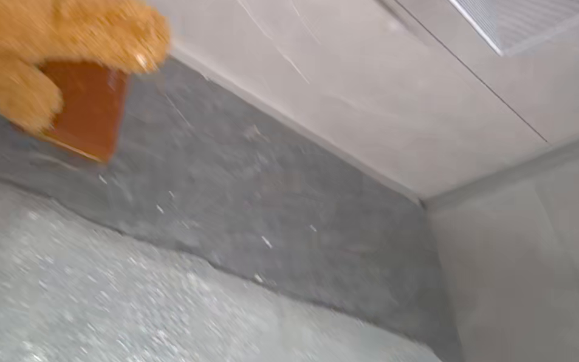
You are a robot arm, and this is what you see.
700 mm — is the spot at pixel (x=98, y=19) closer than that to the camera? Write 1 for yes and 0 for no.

1

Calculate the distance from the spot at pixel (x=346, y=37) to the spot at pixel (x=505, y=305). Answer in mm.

558

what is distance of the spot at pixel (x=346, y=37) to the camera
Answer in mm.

625

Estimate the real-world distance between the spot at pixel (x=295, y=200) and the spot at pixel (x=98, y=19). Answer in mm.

373

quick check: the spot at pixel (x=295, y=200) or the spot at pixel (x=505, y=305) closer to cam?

spot at pixel (x=295, y=200)

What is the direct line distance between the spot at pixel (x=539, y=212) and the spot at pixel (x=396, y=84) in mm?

375

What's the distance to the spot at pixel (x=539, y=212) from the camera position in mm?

883

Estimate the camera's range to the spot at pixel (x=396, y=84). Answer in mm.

716

